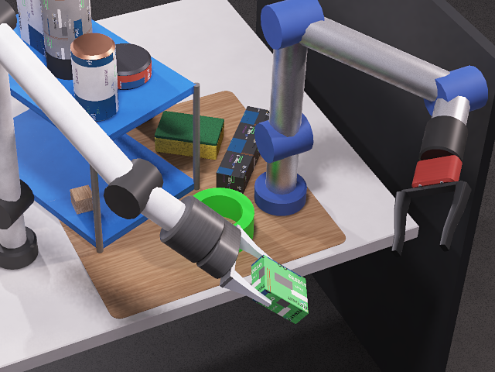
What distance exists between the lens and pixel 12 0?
353.5cm

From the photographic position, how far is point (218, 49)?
2341 millimetres

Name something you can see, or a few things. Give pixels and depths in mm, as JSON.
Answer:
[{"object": "box", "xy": [241, 152], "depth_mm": 2051}, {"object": "cube", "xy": [81, 199], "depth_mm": 1939}]

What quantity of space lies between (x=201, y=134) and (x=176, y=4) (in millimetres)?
475

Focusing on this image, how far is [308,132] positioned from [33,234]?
1.529 ft

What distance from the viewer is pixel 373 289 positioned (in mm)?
2442

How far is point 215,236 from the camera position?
1.58m

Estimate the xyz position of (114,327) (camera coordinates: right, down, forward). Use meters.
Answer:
(-0.201, 0.213, 1.798)

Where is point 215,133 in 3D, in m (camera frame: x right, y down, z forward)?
(-0.056, -0.091, 2.085)

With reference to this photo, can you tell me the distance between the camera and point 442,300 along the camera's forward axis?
7.161 ft

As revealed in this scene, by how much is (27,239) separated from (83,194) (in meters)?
0.12

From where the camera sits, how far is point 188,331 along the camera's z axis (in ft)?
8.50

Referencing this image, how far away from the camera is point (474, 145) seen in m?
1.94

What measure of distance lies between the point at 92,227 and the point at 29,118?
312 mm

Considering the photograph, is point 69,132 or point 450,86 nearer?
point 69,132

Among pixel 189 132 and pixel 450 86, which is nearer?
pixel 450 86

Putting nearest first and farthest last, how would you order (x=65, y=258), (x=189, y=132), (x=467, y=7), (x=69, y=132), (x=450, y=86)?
(x=69, y=132) → (x=450, y=86) → (x=65, y=258) → (x=189, y=132) → (x=467, y=7)

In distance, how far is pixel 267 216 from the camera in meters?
1.99
